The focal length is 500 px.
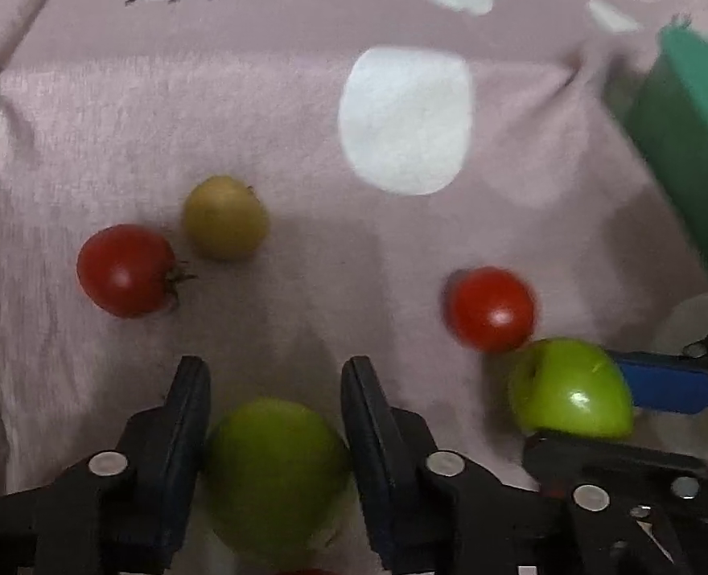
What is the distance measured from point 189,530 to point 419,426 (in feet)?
0.229

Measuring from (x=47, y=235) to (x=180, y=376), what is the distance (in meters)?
0.075

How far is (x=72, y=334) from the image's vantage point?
0.423 feet

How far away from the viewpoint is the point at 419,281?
7.01 inches

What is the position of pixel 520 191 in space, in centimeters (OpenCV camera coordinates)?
(7.6, -4.1, 21.3)

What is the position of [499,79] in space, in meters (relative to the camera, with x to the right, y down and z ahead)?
(0.072, -0.096, 0.215)

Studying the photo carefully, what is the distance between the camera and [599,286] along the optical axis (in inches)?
7.60

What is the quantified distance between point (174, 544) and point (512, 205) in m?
0.186

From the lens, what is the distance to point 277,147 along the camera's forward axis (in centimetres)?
17.5

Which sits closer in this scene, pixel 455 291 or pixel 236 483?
pixel 236 483

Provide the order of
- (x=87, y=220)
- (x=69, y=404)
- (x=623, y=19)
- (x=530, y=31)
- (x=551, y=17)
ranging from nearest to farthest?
(x=69, y=404) → (x=87, y=220) → (x=530, y=31) → (x=551, y=17) → (x=623, y=19)

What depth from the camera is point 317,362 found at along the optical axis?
0.152 m

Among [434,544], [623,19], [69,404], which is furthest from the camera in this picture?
[623,19]

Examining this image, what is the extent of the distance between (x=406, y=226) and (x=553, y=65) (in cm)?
13.2

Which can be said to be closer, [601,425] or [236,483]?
[236,483]

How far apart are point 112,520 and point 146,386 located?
69mm

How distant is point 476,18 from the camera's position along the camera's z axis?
0.286 m

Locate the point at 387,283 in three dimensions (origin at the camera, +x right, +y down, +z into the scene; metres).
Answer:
(0.012, -0.001, 0.174)

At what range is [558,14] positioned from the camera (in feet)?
1.115

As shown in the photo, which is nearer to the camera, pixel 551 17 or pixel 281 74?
pixel 281 74

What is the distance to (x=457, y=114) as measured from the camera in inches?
8.23

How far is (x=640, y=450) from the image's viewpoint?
0.112 metres
